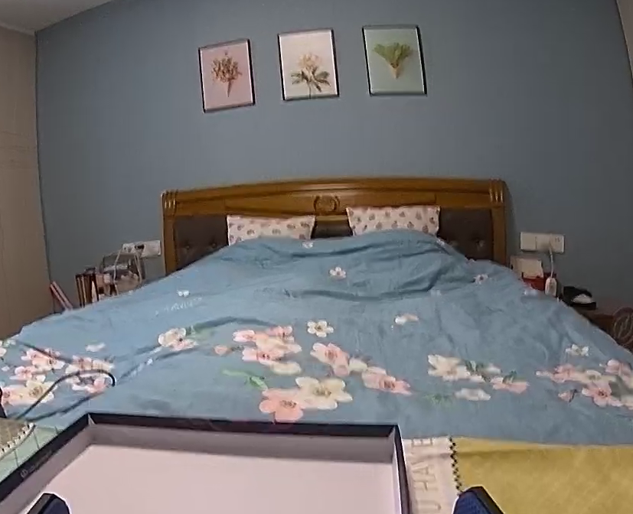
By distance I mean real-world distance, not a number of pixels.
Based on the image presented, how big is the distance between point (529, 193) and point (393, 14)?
1.176 meters

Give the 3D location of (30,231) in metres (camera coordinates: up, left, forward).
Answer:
(0.251, 1.802, 2.625)

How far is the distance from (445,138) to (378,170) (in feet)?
1.305

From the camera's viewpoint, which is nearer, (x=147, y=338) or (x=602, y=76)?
(x=147, y=338)

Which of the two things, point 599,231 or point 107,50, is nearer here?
point 599,231

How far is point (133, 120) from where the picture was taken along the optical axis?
8.528 feet

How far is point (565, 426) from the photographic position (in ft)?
1.893

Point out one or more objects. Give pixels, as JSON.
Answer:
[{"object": "shallow dark-blue cardboard box", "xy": [399, 503]}]

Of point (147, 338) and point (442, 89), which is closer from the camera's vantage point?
point (147, 338)

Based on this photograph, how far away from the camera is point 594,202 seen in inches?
88.32

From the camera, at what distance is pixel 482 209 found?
88.94 inches

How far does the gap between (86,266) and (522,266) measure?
256.5 centimetres

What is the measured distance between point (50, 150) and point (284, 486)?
3.061 meters

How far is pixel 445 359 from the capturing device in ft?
3.078

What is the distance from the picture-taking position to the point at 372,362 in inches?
35.48

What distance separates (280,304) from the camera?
3.909ft

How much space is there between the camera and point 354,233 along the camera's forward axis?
7.444ft

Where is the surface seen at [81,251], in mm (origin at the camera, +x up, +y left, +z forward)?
(91, 1476, 2741)
